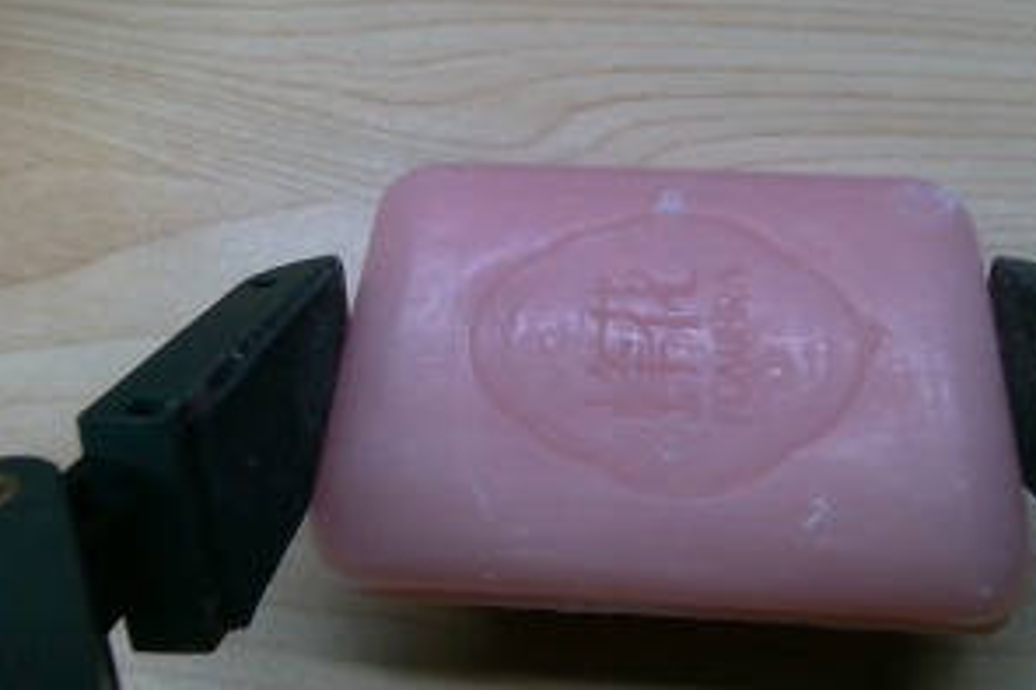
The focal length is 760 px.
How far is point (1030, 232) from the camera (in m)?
0.124
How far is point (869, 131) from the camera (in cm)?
13.4
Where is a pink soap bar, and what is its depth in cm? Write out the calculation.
Pixel: (673, 418)
Endpoints: (344, 372), (1004, 409)
Apparent size = sqrt((1004 - 344)^2 + (409 - 372)^2) = 661 px
True size ≈ 6.7 cm
Distance from the camera = focal length * true size / apparent size = 760 * 6.7 / 661 = 7.7 cm
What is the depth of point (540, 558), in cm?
6.9
